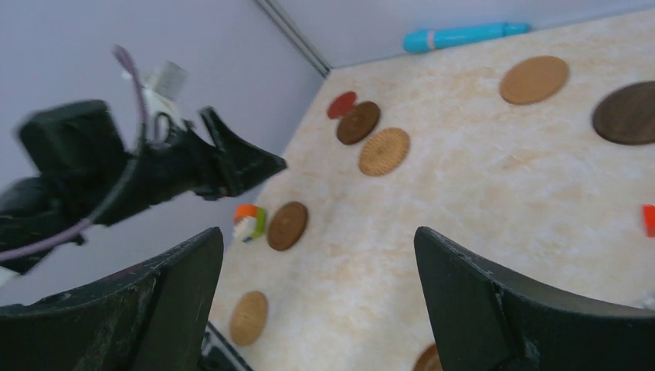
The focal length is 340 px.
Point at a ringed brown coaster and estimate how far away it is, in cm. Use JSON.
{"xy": [287, 226], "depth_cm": 68.8}
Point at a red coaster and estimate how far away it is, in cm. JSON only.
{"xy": [342, 104], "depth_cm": 80.7}
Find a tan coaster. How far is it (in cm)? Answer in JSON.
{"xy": [385, 150], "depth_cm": 62.5}
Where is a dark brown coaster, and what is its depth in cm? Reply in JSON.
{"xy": [624, 114], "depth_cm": 39.6}
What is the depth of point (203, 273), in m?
0.122
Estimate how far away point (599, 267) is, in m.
0.342
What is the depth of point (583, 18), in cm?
51.1
